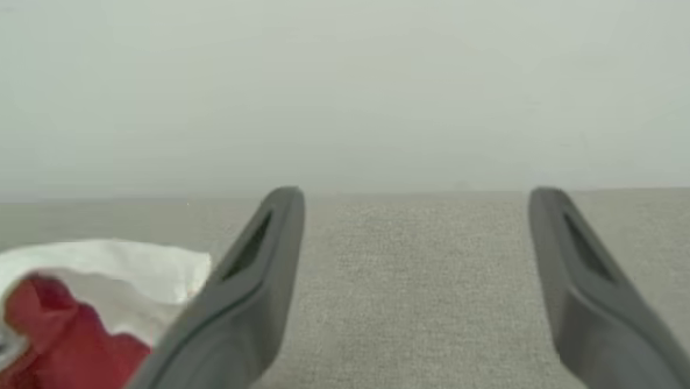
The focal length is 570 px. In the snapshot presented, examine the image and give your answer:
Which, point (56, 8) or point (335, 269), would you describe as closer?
point (335, 269)

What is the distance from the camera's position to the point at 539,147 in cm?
65.0

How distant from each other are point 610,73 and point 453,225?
0.30 meters

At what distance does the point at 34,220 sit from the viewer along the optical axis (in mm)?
551

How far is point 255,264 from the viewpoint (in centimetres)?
9.3

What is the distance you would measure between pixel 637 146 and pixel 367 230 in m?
0.38

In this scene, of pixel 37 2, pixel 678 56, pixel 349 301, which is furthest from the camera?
pixel 37 2

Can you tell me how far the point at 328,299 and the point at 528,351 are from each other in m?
0.13

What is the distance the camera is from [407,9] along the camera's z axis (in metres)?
0.60

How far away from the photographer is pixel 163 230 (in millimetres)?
493

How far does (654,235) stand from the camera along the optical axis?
0.41 m

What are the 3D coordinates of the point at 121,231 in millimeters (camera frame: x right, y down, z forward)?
(-185, 30, 498)

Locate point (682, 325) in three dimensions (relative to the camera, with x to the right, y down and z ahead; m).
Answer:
(0.204, 0.080, 0.326)

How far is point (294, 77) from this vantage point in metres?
0.66

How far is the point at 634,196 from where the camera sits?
47.8 cm

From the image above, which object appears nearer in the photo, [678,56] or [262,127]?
[678,56]

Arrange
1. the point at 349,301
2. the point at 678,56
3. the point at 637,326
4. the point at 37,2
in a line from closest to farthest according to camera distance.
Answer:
the point at 637,326 → the point at 349,301 → the point at 678,56 → the point at 37,2

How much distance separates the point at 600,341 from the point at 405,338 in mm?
273

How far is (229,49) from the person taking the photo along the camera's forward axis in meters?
0.65

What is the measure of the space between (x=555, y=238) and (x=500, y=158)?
598 mm

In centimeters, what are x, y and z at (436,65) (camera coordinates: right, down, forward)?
(10.2, -14.4, 62.2)

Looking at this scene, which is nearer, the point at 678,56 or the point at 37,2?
the point at 678,56

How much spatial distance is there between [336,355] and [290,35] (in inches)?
15.98
